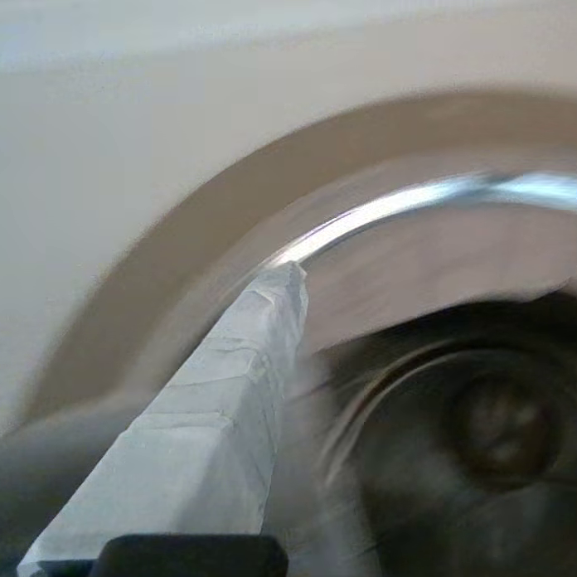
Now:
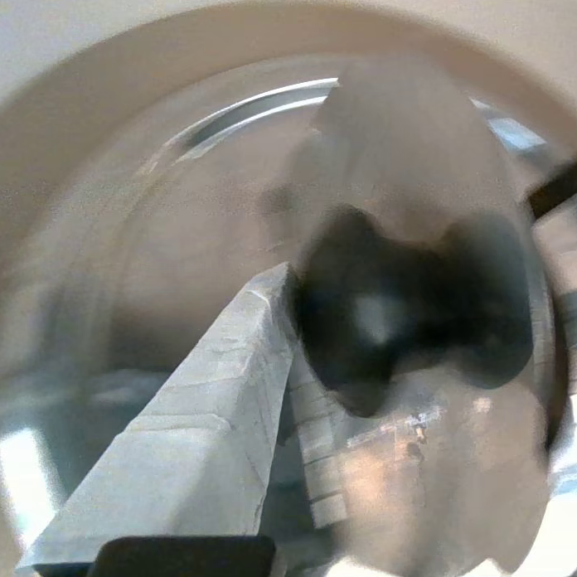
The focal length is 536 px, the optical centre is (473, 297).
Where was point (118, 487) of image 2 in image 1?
on the gripper
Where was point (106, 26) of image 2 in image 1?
[120, 222]
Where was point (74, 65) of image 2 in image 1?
[96, 274]
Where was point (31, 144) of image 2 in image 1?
[67, 373]
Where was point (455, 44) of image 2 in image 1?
[486, 89]
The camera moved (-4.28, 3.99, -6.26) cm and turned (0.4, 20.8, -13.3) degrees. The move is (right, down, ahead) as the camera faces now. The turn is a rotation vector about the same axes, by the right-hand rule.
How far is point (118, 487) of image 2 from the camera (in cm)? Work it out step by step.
Match in image 1: it moves with the camera, so can't triangulate
Depth ≈ 6.5 cm
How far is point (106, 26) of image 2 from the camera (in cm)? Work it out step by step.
Match in image 1: (120, 222)
Lens distortion: small
Corrected for the turn = (120, 222) rotated by (-0.4, -20.8, 13.3) degrees = (-221, 56)
Parallax in x = -221 − 106 = -327 px
Pixels from centre = -221 − 473 = -694 px
Depth = (focal length × move right − pixels from centre × move ahead) ÷ parallax = (536 × (-4.28) − (-694) × (-6.26)) ÷ (-327) = (-2294.08 − 4344.44) ÷ (-327) = -6638.52 ÷ (-327) = 20.3 cm
